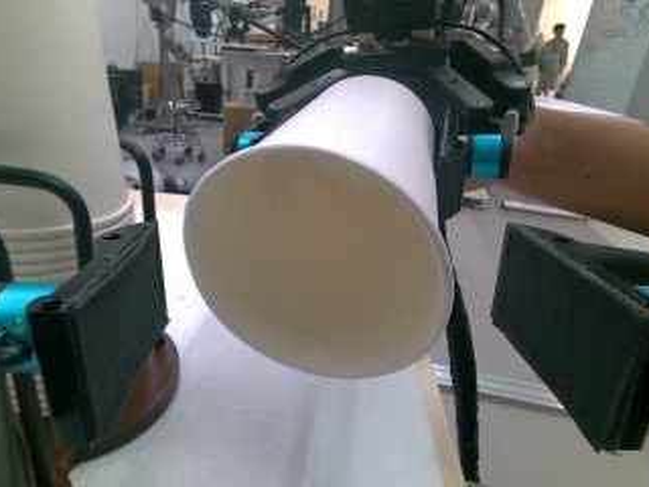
Operator: In this picture, how far from the camera is the point at 218,362?
Robot: Depth: 10.5 in.
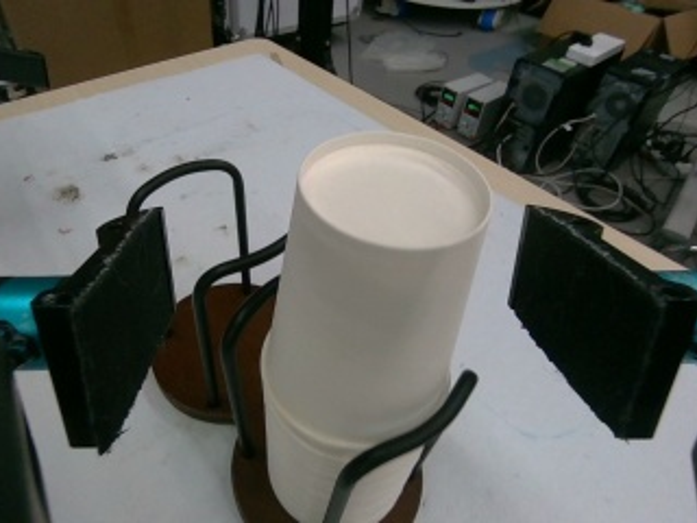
Operator: In this picture, how far from the camera is the point at 669,482?
Robot: Depth: 11.7 in.
